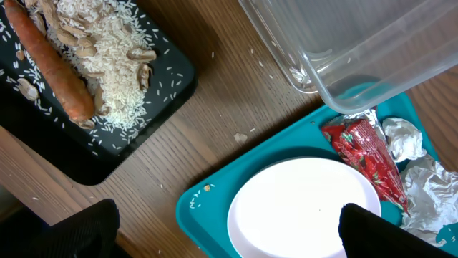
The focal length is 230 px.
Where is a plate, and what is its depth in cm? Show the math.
Pixel: (283, 216)
Edge pixels: (229, 208), (380, 206)
Apparent size = sqrt((380 - 229)^2 + (208 - 206)^2) = 151 px
Real size: about 18.0 cm
Depth = focal length * real size / apparent size = 230 * 18.0 / 151 = 27.4 cm
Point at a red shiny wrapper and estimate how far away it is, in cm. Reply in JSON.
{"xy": [353, 138], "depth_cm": 23.8}
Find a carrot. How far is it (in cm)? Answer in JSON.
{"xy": [67, 86], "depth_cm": 22.5}
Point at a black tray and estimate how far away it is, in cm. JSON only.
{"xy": [59, 143], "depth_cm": 26.7}
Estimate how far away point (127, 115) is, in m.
0.262
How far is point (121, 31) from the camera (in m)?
0.228
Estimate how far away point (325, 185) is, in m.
0.284
